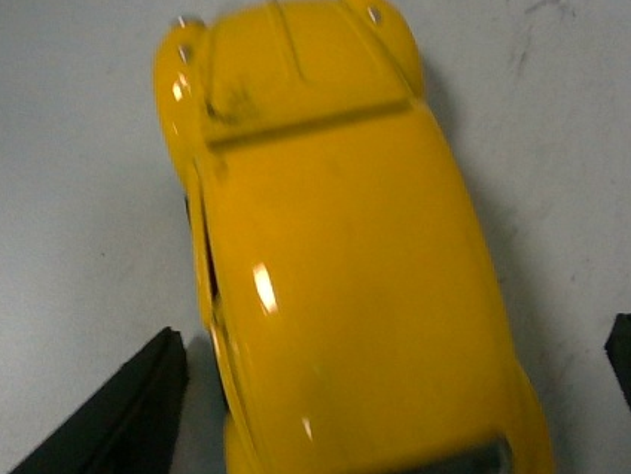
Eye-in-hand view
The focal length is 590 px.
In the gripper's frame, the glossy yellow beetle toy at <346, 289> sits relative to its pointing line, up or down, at 2 centimetres up.
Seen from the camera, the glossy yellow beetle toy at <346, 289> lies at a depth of 8 centimetres.
